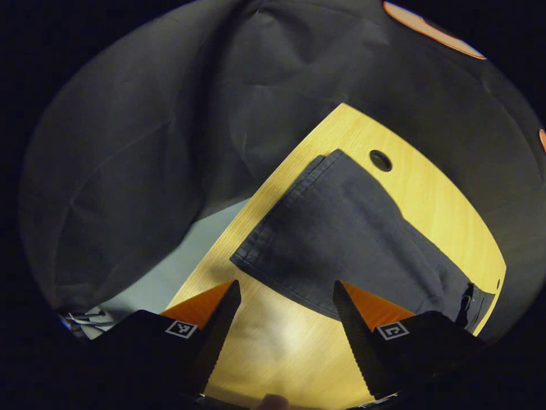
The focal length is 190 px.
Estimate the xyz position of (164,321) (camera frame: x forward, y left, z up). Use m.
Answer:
(0.065, 0.061, -0.070)

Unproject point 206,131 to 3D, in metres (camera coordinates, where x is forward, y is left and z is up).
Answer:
(0.508, 0.214, 0.262)

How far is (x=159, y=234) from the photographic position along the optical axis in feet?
2.085

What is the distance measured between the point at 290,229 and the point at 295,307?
0.385ft

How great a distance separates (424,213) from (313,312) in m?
0.303

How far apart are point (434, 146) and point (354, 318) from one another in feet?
1.546

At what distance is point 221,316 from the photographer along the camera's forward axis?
94 millimetres

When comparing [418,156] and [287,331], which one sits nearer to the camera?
[287,331]

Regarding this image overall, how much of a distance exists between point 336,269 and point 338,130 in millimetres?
283

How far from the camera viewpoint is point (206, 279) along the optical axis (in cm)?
19.8

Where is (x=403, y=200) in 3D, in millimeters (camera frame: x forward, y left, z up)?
(279, -244, 12)

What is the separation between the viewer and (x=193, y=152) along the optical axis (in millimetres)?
531

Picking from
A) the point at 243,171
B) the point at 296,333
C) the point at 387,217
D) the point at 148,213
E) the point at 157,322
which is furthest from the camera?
the point at 243,171

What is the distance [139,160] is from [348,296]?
53.2 cm

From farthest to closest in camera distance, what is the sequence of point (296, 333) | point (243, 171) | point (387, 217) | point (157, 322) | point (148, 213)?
1. point (243, 171)
2. point (148, 213)
3. point (387, 217)
4. point (296, 333)
5. point (157, 322)

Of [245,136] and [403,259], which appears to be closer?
[403,259]

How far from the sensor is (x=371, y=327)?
0.065 meters

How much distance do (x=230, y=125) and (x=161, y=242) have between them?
1.976 feet

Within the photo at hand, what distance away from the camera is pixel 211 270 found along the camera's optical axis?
203 millimetres

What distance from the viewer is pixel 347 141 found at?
0.988 feet

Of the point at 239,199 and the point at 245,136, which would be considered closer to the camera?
the point at 245,136

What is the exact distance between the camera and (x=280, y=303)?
19.6 centimetres

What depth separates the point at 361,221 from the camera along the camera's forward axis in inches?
9.77
